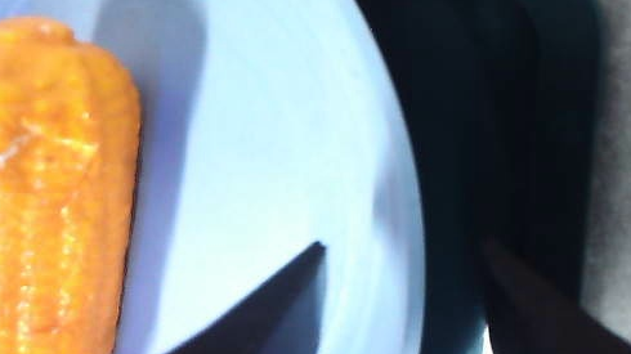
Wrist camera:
Q: I need the distance between the fingertips and the plate at (276, 108). In cm, please.
A: Approximately 5.6 centimetres.
Q: what depth is the corn at (50, 225) at
In cm, please.
A: Approximately 14.1 centimetres.
Q: Does the ray from the fingers go within 4 centimetres of the corn at (50, 225)?
A: Nope.
